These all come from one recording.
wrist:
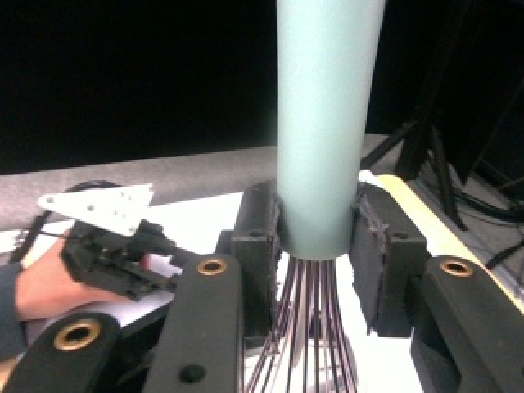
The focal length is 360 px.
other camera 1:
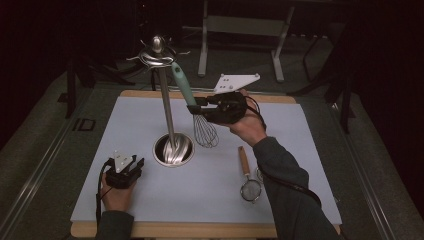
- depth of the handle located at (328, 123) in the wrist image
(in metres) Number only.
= 0.09
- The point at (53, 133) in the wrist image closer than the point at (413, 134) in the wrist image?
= yes
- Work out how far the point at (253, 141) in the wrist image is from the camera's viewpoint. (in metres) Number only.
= 1.40
